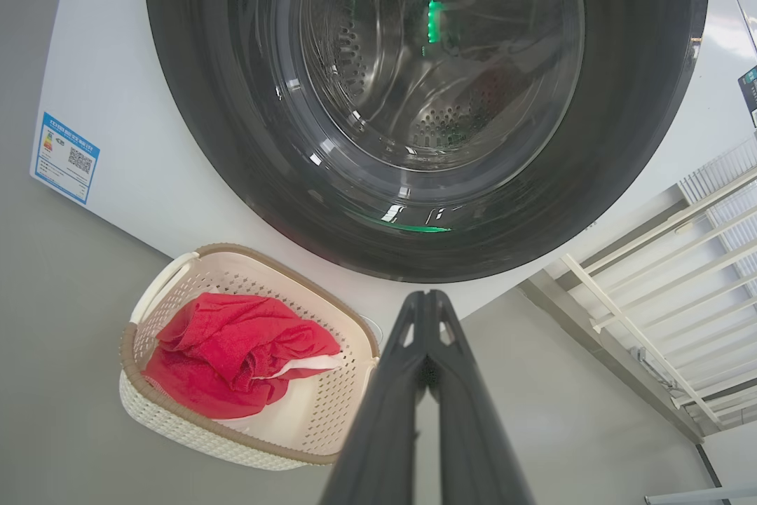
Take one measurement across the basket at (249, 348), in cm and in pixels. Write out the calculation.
Actual span: about 25.1 cm
Endpoints: (205, 453), (284, 266)
Span in the image = sqrt((284 - 205)^2 + (453 - 266)^2) = 203 px
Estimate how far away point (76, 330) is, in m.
0.38
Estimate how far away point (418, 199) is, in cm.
45.2
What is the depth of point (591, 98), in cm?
34.7
